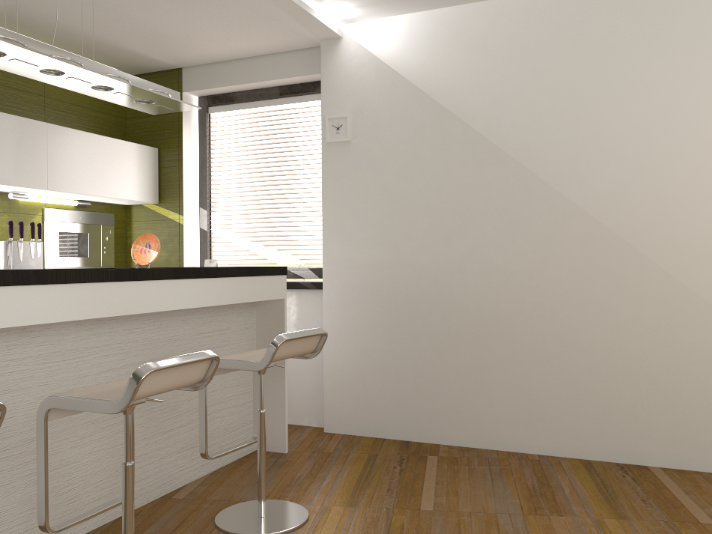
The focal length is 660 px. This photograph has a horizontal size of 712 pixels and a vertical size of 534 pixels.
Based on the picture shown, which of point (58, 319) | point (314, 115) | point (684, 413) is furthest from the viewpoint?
point (314, 115)

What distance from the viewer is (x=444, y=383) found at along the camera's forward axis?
419 centimetres

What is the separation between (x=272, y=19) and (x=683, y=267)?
2.82m

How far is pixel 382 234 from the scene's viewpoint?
435 centimetres

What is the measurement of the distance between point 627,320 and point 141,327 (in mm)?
2627

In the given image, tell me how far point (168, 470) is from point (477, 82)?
9.33 feet

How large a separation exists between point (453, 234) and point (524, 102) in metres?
0.90

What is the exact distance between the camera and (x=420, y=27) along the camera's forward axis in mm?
4233

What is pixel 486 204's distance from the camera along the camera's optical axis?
4.08 metres

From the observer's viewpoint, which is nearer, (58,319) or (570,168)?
(58,319)

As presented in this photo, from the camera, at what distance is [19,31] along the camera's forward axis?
14.0 ft

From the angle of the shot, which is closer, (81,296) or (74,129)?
(81,296)

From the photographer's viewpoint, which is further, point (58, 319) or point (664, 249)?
point (664, 249)

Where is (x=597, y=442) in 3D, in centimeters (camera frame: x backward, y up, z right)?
(-383, -101, 139)

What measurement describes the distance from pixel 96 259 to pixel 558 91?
137 inches

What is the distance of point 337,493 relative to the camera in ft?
10.9

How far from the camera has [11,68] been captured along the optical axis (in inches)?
110

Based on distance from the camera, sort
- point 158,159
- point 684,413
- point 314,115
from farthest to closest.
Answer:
point 158,159
point 314,115
point 684,413

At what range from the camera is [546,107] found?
154 inches

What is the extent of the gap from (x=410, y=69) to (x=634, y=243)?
174cm

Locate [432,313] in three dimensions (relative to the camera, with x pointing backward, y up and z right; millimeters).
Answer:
(-4216, -294, 484)

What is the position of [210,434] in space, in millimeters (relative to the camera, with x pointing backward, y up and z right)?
(-3676, -927, -803)

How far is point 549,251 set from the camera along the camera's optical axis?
3.93 m
